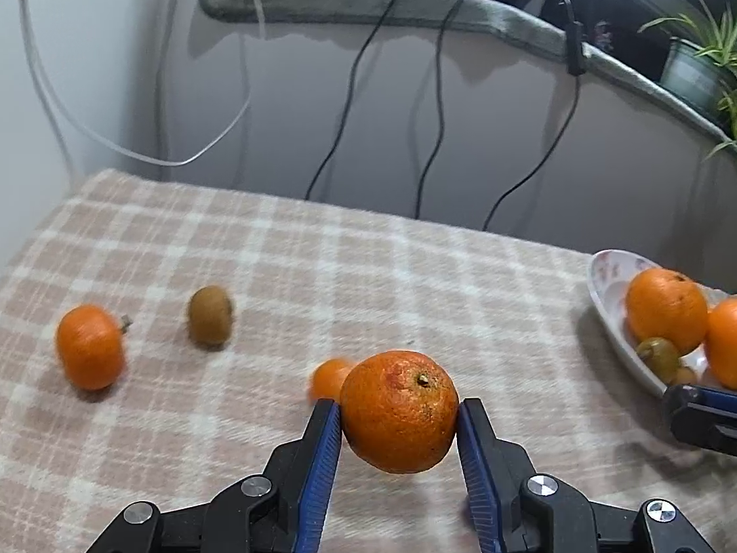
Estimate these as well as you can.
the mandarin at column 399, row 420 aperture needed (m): 0.034
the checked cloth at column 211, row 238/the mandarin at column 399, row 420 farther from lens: checked cloth
